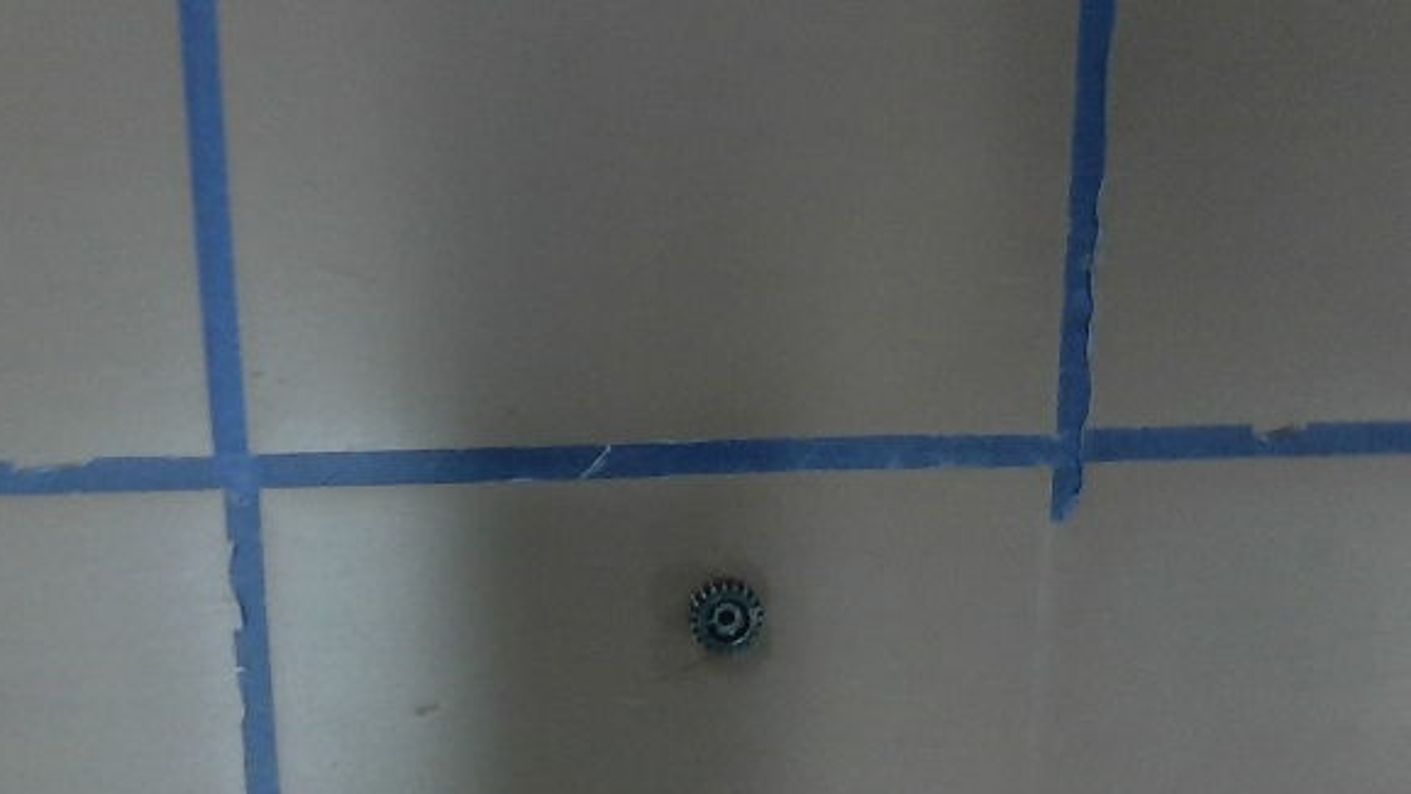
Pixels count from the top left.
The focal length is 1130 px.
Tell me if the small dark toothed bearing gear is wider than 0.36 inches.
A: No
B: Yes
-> B: Yes
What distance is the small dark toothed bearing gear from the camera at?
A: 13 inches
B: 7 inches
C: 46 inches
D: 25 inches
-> A: 13 inches
